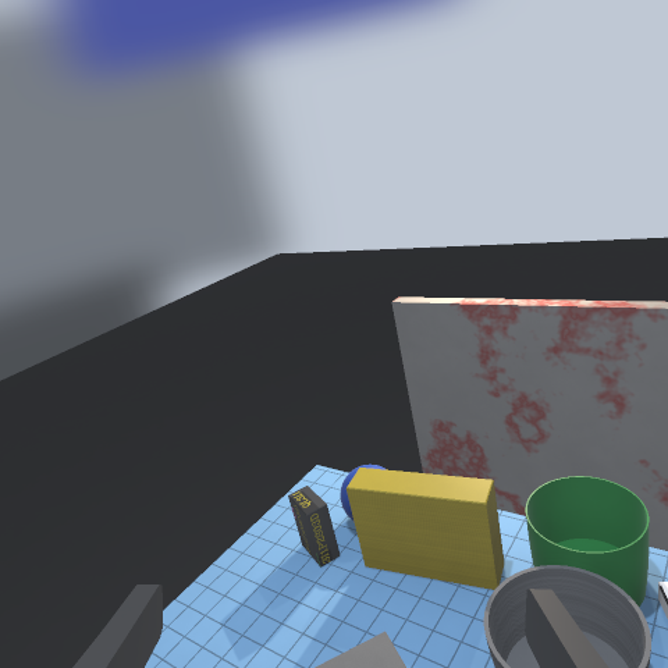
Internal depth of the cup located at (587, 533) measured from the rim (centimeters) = 6.0 cm
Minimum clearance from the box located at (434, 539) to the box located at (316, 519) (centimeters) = 2.7 cm
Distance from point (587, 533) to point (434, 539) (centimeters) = 12.9 cm
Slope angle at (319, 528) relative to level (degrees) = 90 deg
